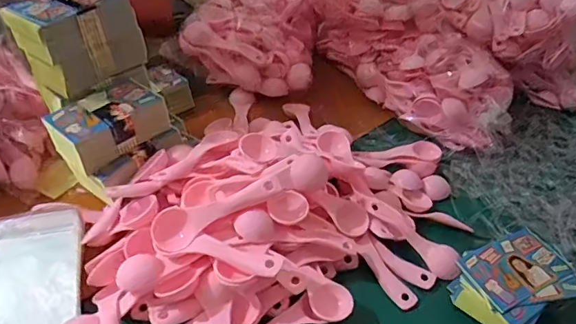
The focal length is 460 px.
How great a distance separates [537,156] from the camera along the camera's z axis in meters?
0.568

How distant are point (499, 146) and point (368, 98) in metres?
0.192

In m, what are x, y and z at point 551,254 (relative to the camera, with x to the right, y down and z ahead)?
(0.241, 0.085, 0.401)

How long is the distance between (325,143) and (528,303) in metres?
0.256

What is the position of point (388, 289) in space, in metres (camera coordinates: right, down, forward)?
(0.096, 0.120, 0.428)

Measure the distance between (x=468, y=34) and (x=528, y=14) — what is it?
0.270 feet

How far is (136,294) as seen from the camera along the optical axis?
38.5 centimetres

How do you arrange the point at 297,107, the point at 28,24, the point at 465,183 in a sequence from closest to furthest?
the point at 28,24
the point at 465,183
the point at 297,107

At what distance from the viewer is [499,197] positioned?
513 millimetres

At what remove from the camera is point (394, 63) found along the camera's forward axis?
609 mm

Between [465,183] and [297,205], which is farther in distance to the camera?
[465,183]

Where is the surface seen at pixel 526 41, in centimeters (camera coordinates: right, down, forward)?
(32.2, -16.3, 59.6)

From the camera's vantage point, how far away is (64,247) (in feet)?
1.441

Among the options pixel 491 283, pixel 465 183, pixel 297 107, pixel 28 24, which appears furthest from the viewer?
pixel 297 107

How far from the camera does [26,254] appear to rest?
1.419 ft

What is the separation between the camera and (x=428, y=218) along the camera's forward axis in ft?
1.569

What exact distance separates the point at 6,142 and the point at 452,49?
561 mm

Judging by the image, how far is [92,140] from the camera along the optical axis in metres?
0.435

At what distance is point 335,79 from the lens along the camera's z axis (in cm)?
70.7

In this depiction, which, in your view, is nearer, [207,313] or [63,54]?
[207,313]

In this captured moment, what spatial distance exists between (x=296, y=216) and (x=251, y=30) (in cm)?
32.8

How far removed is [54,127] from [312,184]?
9.50 inches
